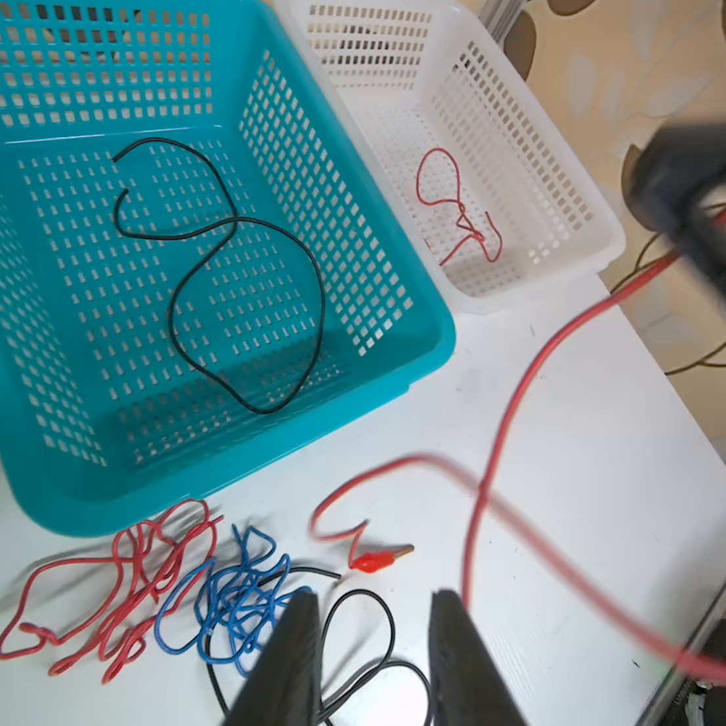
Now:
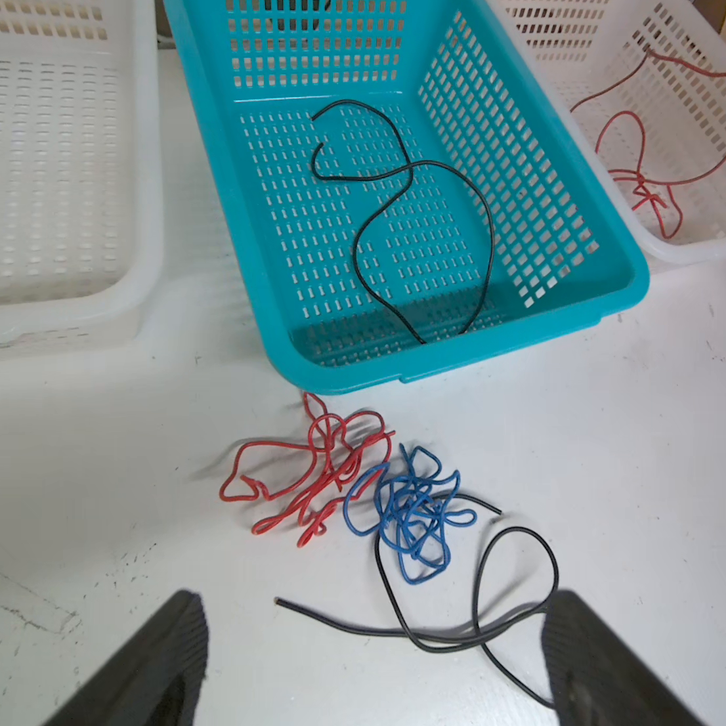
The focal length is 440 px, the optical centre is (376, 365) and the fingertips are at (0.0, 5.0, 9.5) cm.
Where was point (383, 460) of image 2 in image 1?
[207, 555]
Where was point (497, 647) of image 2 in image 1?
[340, 718]
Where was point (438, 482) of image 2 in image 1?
[268, 568]
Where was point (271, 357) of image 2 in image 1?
[29, 511]
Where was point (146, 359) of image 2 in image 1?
out of view
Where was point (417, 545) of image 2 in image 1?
[249, 638]
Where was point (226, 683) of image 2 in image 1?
out of view
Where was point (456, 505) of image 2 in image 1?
[291, 582]
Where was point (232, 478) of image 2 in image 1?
[12, 626]
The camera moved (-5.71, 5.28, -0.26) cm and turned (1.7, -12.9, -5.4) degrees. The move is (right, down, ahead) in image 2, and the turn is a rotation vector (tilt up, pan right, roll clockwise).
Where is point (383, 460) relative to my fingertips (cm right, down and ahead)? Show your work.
Match in image 1: (207, 555)
Lens distortion: small
Without the rotation = (207, 555) rotated by (-1.7, 12.9, 5.4) degrees = (295, 547)
Disparity in x = 295 - 383 = -88 px
Pixels from centre = 295 - 376 = -81 px
Depth = (focal length · move right - pixels from centre · move ahead) / disparity = (440 · (-5.71) - (-81) · (-0.26)) / (-88) = (-2512.4 - 21.06) / (-88) = -2533.46 / (-88) = 28.8 cm
Right of the camera ≈ 0.4 cm
Down from the camera ≈ 5.8 cm
Offset = (right, down, depth) - fingertips = (0.4, 5.8, 28.8) - (0.0, 5.0, 9.5) = (0.4, 0.8, 19.3) cm
Between the fingers? no
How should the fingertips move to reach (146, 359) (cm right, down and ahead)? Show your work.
Match in image 1: out of view, so can't triangulate
Depth by eye ≈ 30.4 cm
Right of the camera = (x - centre x) · depth / focal length = (146 - 376) · 30.4 / 440 = -15.9 cm
Down from the camera = (y - centre y) · depth / focal length = (359 - 365) · 30.4 / 440 = -0.4 cm
Offset = (right, down, depth) - fingertips = (-15.9, -0.4, 30.4) - (0.0, 5.0, 9.5) = (-15.9, -5.4, 20.9) cm
Between the fingers? no
